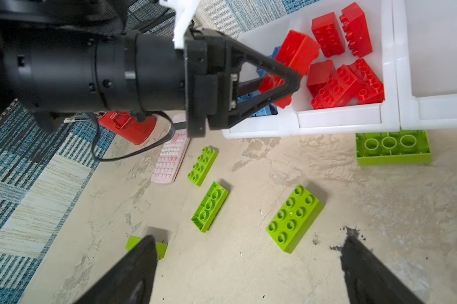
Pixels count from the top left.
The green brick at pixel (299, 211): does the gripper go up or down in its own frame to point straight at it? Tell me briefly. The gripper should go down.
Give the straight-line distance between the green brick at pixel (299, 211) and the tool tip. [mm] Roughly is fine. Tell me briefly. The gap is 160mm.
